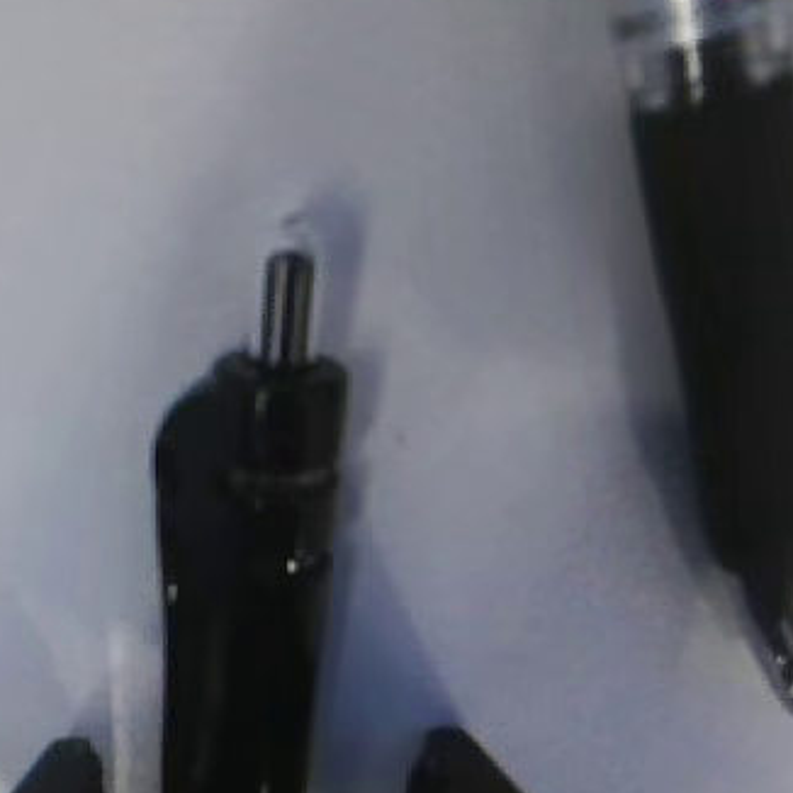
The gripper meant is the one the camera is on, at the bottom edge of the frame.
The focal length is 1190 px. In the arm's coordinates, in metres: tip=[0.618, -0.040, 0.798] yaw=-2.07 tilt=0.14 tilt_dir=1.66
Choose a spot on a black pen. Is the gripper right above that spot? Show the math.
Black pen: at (251, 716)
Going straight down, the gripper lands at: (248, 770)
Error right in the picture ≈ 0.001 m
Error up in the picture ≈ 0.013 m
Picture right, in the arm's axes = (cos(yaw), sin(yaw)) = (cos(-2.07), sin(-2.07)) = (-0.479, -0.878)
Picture up, in the arm's axes = (-sin(yaw), cos(yaw)) = (0.878, -0.479)
Move = error right × picture right + error up × picture up = 0.001 × (-0.479, -0.878) + 0.013 × (0.878, -0.479) = (0.011, -0.007) m
Target = tip + move = (0.618, -0.040) + (0.011, -0.007) = (0.629, -0.047) m
Distance to move = √(0.011² + (-0.007)²) = 0.013 m
Lined up (within 0.02 m)? 0.013 < 0.02, so yes
